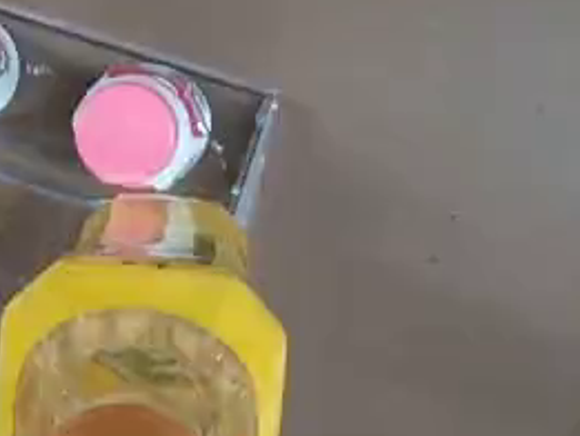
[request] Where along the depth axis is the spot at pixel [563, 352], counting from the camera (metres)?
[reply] 0.566 metres.
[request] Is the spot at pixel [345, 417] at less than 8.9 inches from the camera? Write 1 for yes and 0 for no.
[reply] 0
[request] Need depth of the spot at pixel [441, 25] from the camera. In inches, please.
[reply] 20.9 inches.
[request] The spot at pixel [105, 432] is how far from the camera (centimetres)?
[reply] 13.1 centimetres.
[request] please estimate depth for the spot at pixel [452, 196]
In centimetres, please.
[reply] 54.6 centimetres.
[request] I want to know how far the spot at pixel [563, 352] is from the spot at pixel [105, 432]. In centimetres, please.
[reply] 48.1 centimetres.
